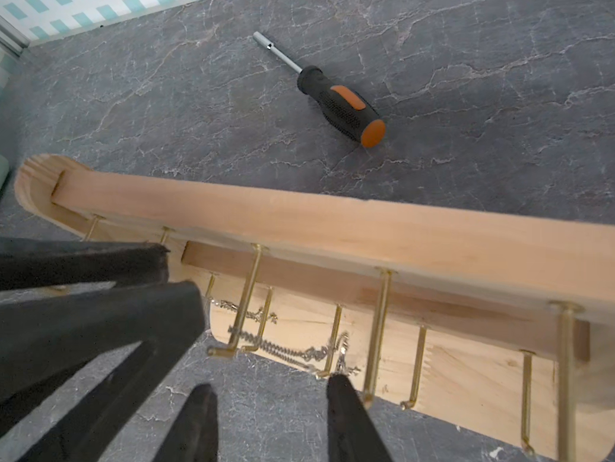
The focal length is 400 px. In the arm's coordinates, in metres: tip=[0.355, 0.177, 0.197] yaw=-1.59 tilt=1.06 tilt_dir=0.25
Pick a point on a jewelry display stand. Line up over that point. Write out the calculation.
Jewelry display stand: pixel (388, 225)
Where the gripper would land: (404, 435)
Offset right in the image ≈ 0.033 m, ignoring height (the point only appears left of the landing spot because of the viewpoint)
Offset up in the image ≈ 0.042 m
Image right, in the arm's axes = (cos(yaw), sin(yaw)) = (cos(-1.59), sin(-1.59)) = (-0.019, -1.000)
Image up, in the arm's axes = (-sin(yaw), cos(yaw)) = (1.000, -0.019)
Move = offset right · image right + offset up · image up = 0.033 · (-0.019, -1.000) + 0.042 · (1.000, -0.019) = (0.041, -0.034) m
Goal = tip + move = (0.355, 0.177) + (0.041, -0.034) = (0.396, 0.143) m
Length of the move = √(0.041² + (-0.034)²) = 0.053 m
Lined up already (within 0.02 m)? 0.053 ≥ 0.02, so no
